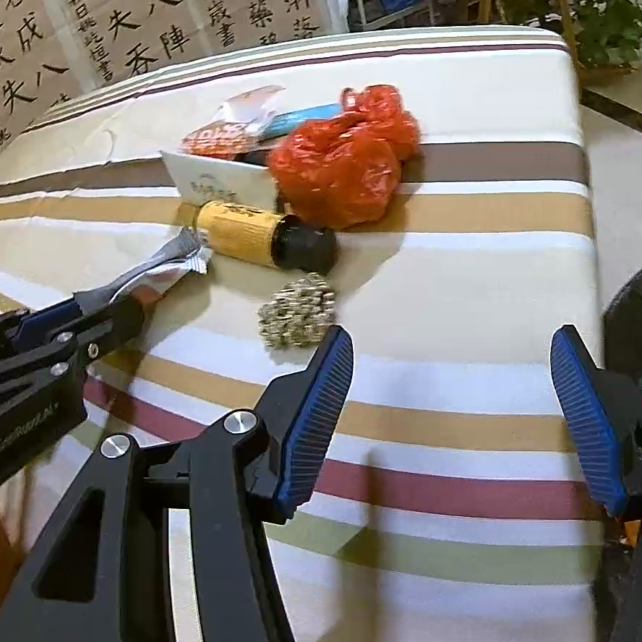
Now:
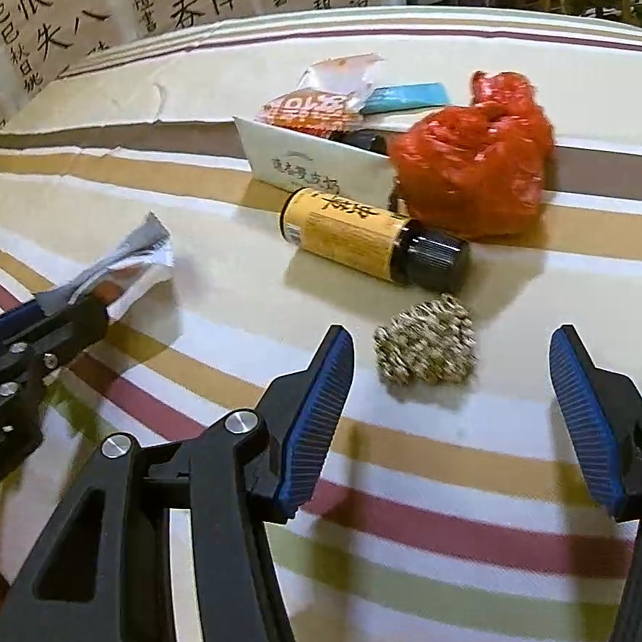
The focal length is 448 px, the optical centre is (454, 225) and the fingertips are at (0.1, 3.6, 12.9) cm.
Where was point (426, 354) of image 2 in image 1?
[292, 321]
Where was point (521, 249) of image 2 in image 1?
[383, 233]
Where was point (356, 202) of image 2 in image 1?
[247, 206]
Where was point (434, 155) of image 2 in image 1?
[297, 161]
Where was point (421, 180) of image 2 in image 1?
[291, 183]
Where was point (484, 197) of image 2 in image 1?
[338, 191]
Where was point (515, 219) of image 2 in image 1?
[369, 207]
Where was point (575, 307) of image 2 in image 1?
[433, 279]
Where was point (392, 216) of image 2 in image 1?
[273, 213]
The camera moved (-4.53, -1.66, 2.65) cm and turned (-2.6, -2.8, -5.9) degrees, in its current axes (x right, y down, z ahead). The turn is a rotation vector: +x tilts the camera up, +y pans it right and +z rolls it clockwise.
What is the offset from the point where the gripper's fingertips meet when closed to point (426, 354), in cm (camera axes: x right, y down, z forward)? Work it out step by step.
Match in image 1: (292, 321)
Lens distortion: too large to triangulate
Depth by eye ≈ 13.0 cm
Right of the camera = (x − centre x) × depth ÷ focal length = (426 − 454) × 13.0 ÷ 448 = -0.8 cm
Down from the camera = (y − centre y) × depth ÷ focal length = (354 − 225) × 13.0 ÷ 448 = 3.7 cm
From the fingertips = (right, down, depth) − fingertips = (-0.8, 3.7, 13.0) − (0.1, 3.6, 12.9) = (-0.9, 0.1, 0.1) cm
Between the fingers? yes
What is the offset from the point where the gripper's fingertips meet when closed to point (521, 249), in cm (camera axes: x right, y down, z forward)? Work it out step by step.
Match in image 1: (383, 233)
Lens distortion: small
Without the rotation = (383, 233) rotated by (2.6, 2.8, 5.9) degrees = (406, 207)
Shift in x = 406 − 521 = -115 px
Pixels from centre = 406 − 454 = -48 px
Depth = (focal length × move right − pixels from centre × move ahead) ÷ shift = (448 × (-4.53) − (-48) × 2.65) ÷ (-115) = (-2029.44 − (-127.2)) ÷ (-115) = -1902.24 ÷ (-115) = 16.5 cm
Right of the camera = (x − centre x) × depth ÷ focal length = (521 − 454) × 16.5 ÷ 448 = 2.5 cm
Down from the camera = (y − centre y) × depth ÷ focal length = (249 − 225) × 16.5 ÷ 448 = 0.9 cm
From the fingertips = (right, down, depth) − fingertips = (2.5, 0.9, 16.5) − (0.1, 3.6, 12.9) = (2.4, -2.7, 3.6) cm
Between the fingers? no
